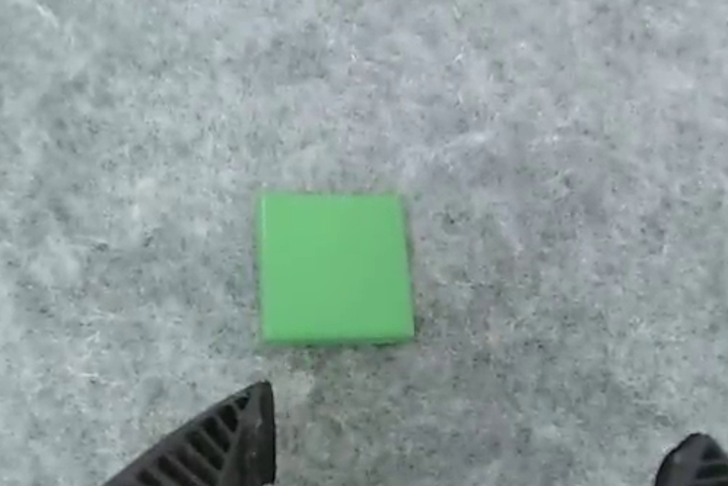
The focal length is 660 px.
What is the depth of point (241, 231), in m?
0.17
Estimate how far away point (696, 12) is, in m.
0.21
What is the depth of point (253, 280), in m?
0.16
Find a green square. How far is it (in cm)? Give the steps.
Pixel: (336, 266)
Opposite edges: (258, 267), (409, 267)
Size in pixels = 409 − 258 = 151 px
Real size ≈ 3.7 cm
Depth = focal length × real size / size in pixels = 660 × 3.7 / 151 = 16.2 cm
